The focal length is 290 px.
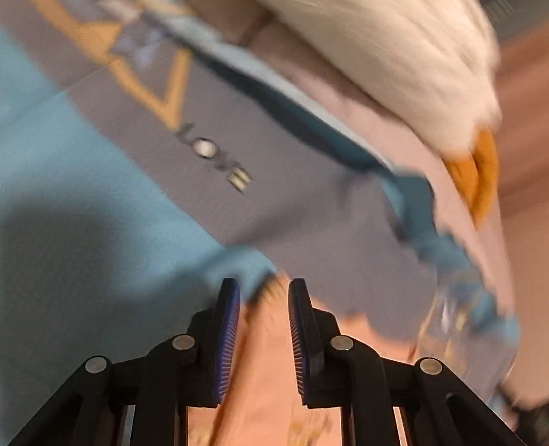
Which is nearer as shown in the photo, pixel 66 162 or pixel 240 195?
pixel 66 162

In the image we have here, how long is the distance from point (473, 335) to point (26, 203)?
0.681m

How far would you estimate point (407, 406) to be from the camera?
0.198 ft

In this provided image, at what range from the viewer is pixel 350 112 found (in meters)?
0.274

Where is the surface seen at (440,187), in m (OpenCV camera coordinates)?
(0.205, -0.043, 0.321)

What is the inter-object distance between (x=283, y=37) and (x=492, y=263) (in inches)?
26.91

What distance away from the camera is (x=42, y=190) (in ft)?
0.369

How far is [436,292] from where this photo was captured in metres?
0.374

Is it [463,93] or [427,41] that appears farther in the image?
[463,93]

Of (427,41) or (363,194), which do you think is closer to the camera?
(427,41)

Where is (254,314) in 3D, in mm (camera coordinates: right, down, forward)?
(-11, 53, 165)

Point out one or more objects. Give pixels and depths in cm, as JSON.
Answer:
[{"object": "white plush toy", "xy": [367, 5], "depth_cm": 16.6}, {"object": "small peach garment", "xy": [271, 410], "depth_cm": 14.9}]

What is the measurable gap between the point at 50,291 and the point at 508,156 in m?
1.443

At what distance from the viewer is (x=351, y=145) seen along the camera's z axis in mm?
258

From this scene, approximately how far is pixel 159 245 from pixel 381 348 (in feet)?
0.723

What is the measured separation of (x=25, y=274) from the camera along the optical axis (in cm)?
9.6

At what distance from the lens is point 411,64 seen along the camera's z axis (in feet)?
0.671

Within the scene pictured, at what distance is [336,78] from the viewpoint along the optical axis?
0.875 ft
